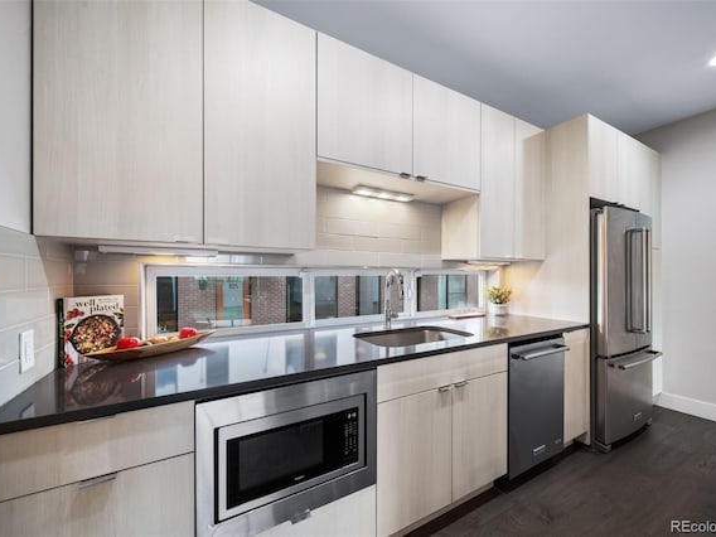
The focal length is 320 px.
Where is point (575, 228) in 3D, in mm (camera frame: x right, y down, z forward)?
(1612, -297, 2438)

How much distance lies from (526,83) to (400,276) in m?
1.77

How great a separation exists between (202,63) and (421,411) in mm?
1752

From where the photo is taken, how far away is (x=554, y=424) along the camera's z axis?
2.07 meters

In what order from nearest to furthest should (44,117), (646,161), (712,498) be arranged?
(44,117) < (712,498) < (646,161)

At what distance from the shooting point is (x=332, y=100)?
5.24 feet

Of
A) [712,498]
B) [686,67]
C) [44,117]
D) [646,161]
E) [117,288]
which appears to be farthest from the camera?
[646,161]

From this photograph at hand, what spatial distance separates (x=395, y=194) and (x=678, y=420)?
3.17 m

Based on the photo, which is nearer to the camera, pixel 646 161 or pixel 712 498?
pixel 712 498

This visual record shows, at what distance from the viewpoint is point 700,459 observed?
7.38 feet

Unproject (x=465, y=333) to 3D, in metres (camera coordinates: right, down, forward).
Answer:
(0.66, 0.40, 2.00)

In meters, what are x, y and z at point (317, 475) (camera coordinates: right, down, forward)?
(-0.16, 0.80, 1.23)

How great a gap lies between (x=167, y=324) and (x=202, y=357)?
1.31 ft

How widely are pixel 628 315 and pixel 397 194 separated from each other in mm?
1969

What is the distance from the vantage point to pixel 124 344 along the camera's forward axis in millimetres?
1233

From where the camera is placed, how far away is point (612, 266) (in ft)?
7.70

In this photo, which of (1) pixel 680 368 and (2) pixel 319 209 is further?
(1) pixel 680 368

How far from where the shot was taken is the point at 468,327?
2.23 m

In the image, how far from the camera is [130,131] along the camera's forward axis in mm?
1138

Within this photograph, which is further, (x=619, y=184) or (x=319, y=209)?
(x=619, y=184)

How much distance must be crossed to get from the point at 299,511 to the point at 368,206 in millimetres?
1699

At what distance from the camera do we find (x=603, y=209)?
2.34 meters

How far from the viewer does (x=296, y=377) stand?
1.16 m
